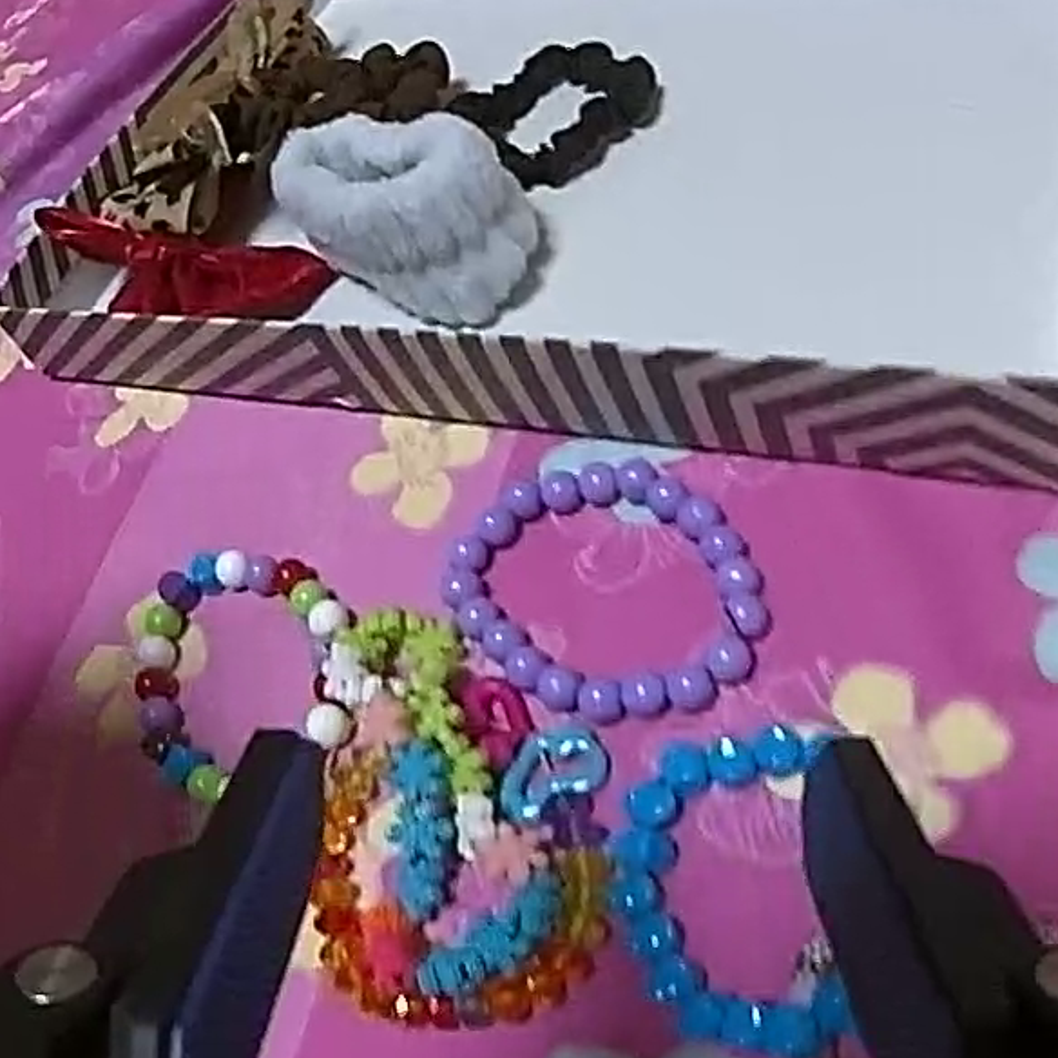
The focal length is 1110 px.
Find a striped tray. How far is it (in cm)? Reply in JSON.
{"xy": [919, 423], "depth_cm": 21.5}
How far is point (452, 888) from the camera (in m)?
0.211
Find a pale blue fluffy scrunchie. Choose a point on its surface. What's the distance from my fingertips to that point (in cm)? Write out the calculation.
Where the fingertips would meet: at (559, 778), depth: about 12.9 cm
Pale blue fluffy scrunchie: at (415, 211), depth: about 27.1 cm
Forward = object depth - fingertip depth = 27.1 - 12.9 = 14.2 cm
Right of the fingertips: about -3.5 cm
Down from the fingertips: about -10.2 cm
Distance = sqrt(forward^2 + right^2 + down^2) = sqrt(14.2^2 + (-3.5)^2 + (-10.2)^2) = 17.8 cm
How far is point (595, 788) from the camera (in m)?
0.215
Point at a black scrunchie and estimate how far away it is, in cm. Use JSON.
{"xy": [625, 96], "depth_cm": 33.2}
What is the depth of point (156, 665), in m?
0.266
